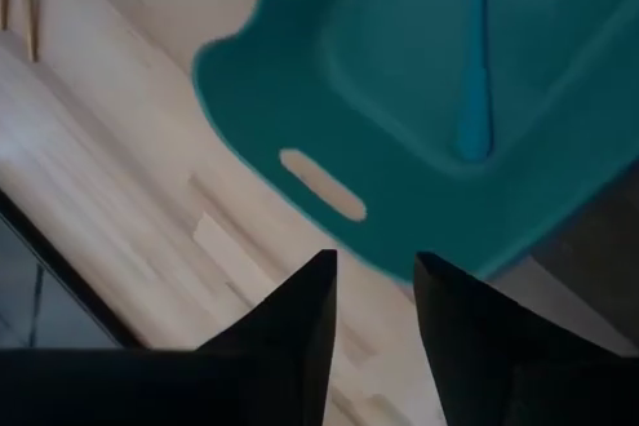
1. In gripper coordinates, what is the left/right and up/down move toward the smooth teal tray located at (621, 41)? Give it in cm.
right by 9.9 and up by 5.9
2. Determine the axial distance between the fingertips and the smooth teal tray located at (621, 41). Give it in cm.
7.9
